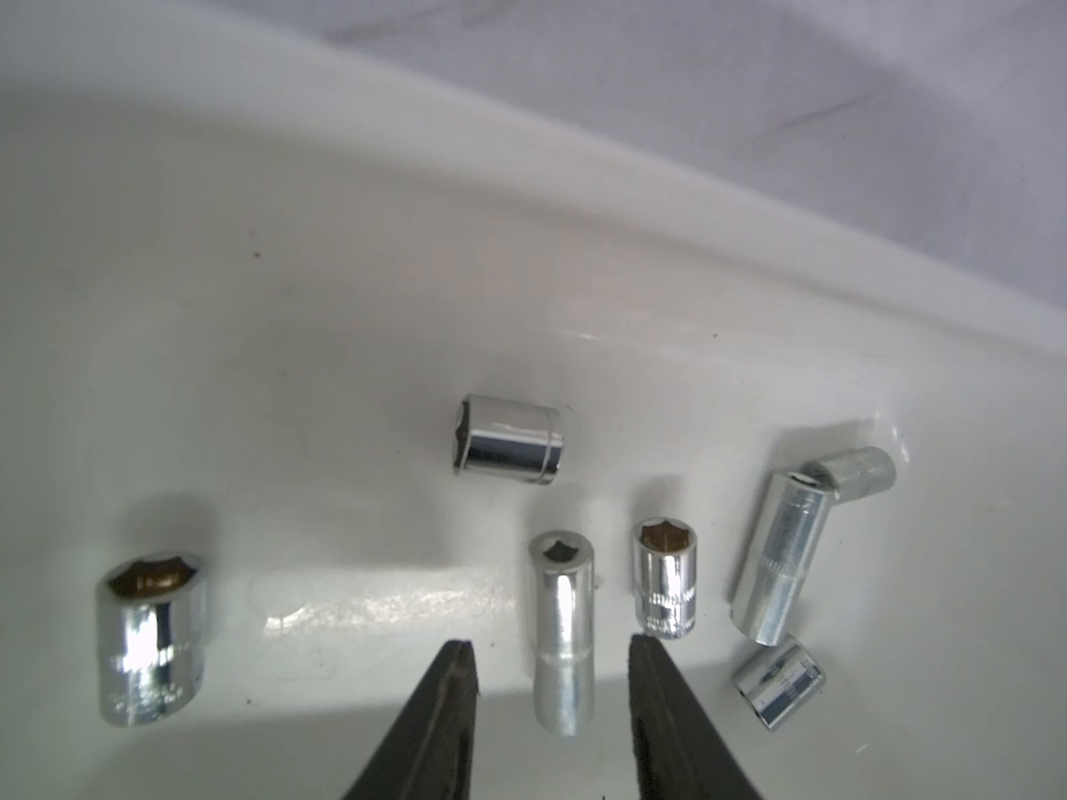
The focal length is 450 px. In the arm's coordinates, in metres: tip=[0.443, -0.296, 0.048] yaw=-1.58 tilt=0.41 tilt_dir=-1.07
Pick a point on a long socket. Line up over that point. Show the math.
Long socket: pixel (562, 608)
Spot straight below the gripper: (505, 590)
Gap right in the image ~ 0.013 m
Gap up in the image ~ -0.004 m
Image right, in the arm's axes = (cos(yaw), sin(yaw)) = (cos(-1.58), sin(-1.58)) = (-0.009, -1.000)
Image up, in the arm's axes = (-sin(yaw), cos(yaw)) = (1.000, -0.009)
Move = gap right * image right + gap up * image up = 0.013 * (-0.009, -1.000) + (-0.004) * (1.000, -0.009) = (-0.004, -0.013) m
New position = tip + move = (0.443, -0.296) + (-0.004, -0.013) = (0.439, -0.309) m
Length of the move = sqrt((-0.004)**2 + (-0.013)**2) = 0.014 m
Already lined up (within 0.02 m)? 0.014 < 0.02, so yes
